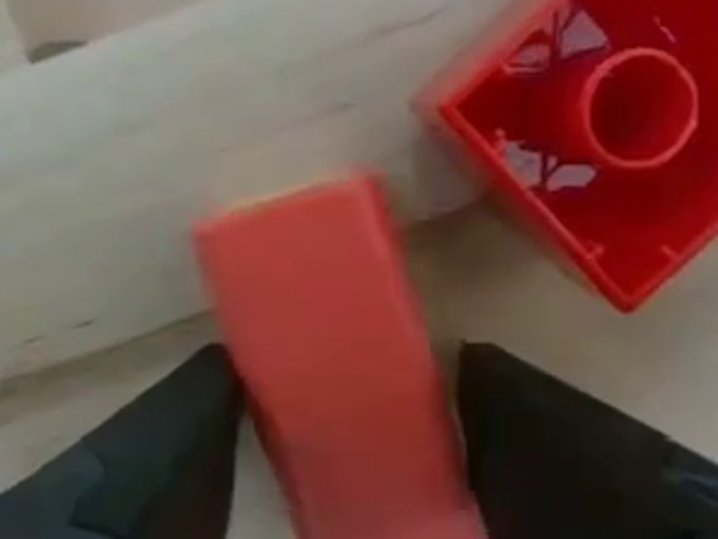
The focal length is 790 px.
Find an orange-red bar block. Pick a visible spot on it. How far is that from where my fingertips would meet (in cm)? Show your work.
Where the fingertips would meet: at (352, 374), depth ~ 11.0 cm
Orange-red bar block: at (298, 254), depth ~ 8.5 cm
Ahead = object depth - fingertip depth = 8.5 - 11.0 = -2.5 cm
Right of the fingertips ~ -0.8 cm
Down from the fingertips ~ -1.7 cm
Distance = sqrt(ahead**2 + right**2 + down**2) = sqrt((-2.5)**2 + (-0.8)**2 + (-1.7)**2) = 3.1 cm
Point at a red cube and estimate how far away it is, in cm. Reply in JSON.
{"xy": [637, 105], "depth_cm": 7.7}
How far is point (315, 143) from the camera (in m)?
0.10
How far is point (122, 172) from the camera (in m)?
0.10
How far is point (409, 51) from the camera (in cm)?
9.3
